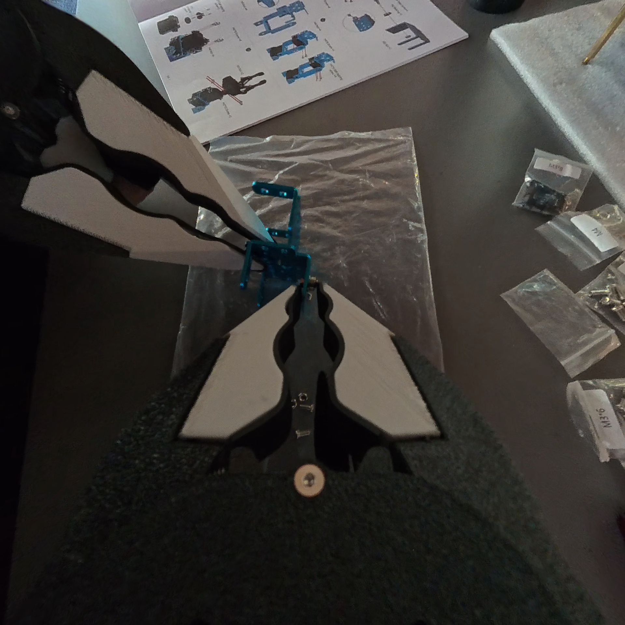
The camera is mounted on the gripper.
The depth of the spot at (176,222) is 125 mm.
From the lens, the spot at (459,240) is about 189 mm away.
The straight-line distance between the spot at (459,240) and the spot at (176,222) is 183 mm.
